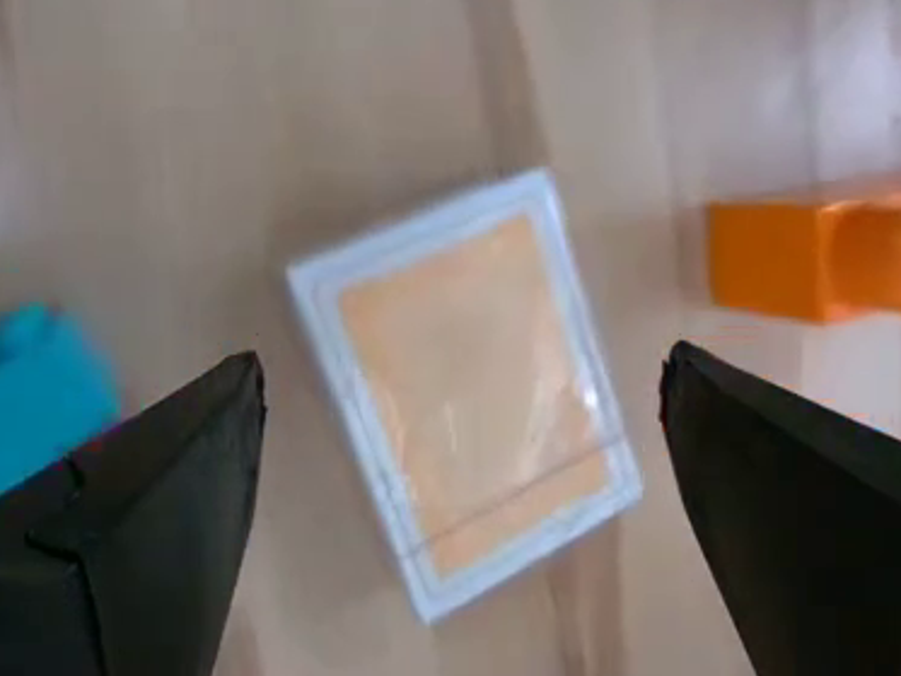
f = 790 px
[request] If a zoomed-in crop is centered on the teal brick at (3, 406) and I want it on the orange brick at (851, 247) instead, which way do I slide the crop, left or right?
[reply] right
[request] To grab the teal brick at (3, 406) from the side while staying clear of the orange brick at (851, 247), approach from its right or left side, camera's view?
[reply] left
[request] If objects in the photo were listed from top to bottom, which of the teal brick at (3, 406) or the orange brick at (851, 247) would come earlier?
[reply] the orange brick
